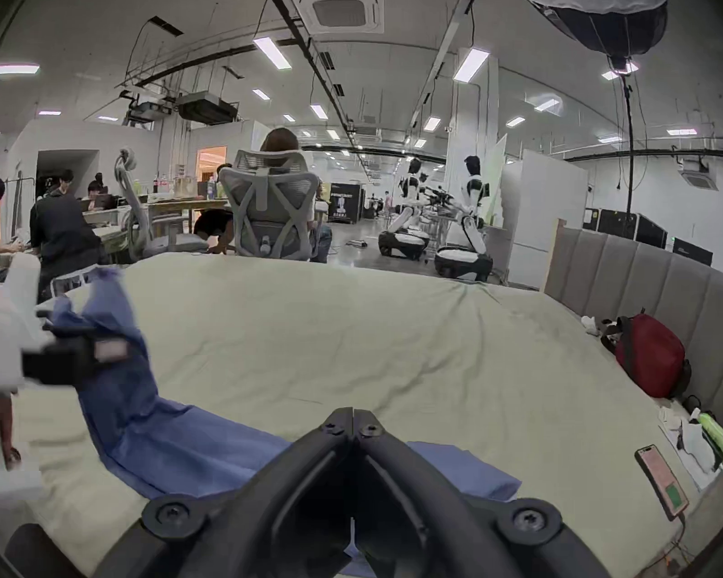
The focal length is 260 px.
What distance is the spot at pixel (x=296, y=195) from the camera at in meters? 1.21 m.
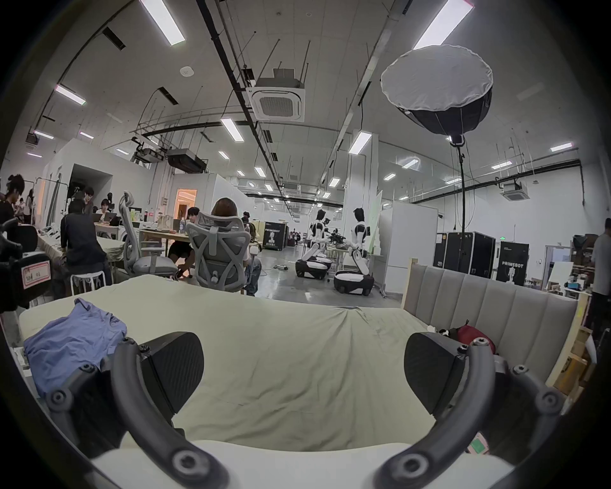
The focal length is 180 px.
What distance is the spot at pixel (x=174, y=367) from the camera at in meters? 0.06 m.
